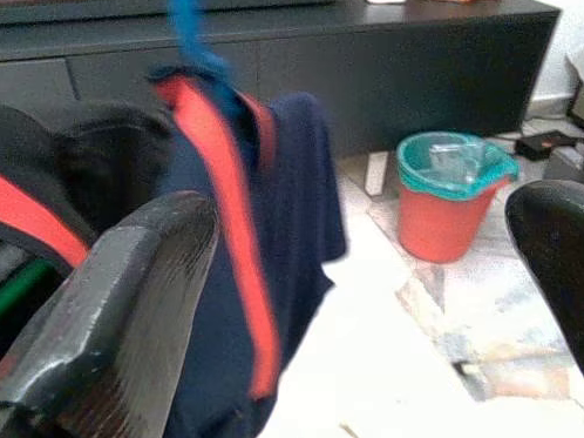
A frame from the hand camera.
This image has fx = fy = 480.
From where the picture was taken, pixel (552, 401) is about 917 mm away.
In camera coordinates, pixel (571, 307) has a depth of 82 mm.
Pixel (414, 146) appears at a camera distance of 1142 mm.
A string stretched from pixel (414, 146) to pixel (552, 401) would measure 619 mm.
Pixel (366, 369) is at a depth of 975 mm.
From the viewpoint of this photo, pixel (422, 328) is 1059 mm away.
From the look of it, pixel (475, 433) is 867 mm from the camera.
The camera is separated from pixel (406, 294) by 1143 mm.
